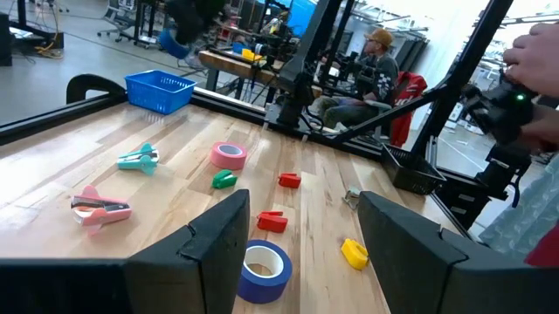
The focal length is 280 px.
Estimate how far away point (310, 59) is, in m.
0.708
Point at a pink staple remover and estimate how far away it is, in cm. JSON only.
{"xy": [100, 210], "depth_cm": 30.4}
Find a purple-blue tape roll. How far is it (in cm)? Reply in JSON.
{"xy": [260, 288], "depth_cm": 27.3}
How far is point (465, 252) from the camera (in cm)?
6.2
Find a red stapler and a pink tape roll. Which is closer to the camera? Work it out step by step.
Red stapler: at (272, 222), depth ≈ 38.6 cm
Pink tape roll: at (228, 156), depth ≈ 49.6 cm
Comparison: 38.6 < 49.6
Closer to the camera: red stapler
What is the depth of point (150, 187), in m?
0.398
